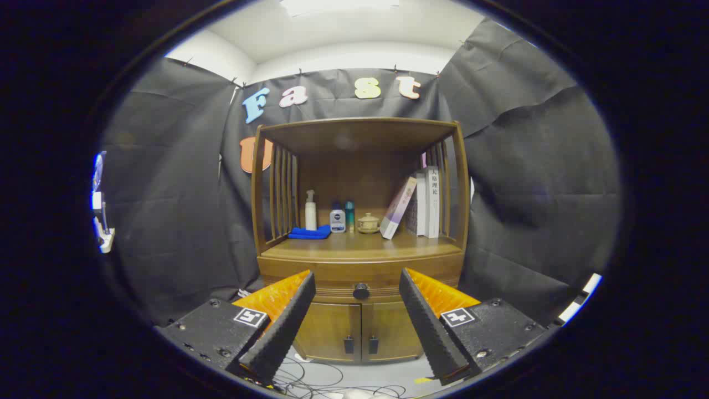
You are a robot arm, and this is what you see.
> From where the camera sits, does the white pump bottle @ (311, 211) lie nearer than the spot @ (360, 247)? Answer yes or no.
No.
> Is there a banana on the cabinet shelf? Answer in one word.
No
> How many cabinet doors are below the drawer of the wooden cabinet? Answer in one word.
Two
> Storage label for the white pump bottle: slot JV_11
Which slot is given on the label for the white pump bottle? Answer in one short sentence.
The white pump bottle goes in slot JV_11.
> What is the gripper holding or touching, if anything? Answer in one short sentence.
The gripper is not holding or touching anything.
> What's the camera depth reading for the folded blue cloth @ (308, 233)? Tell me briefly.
Maybe 61 cm.
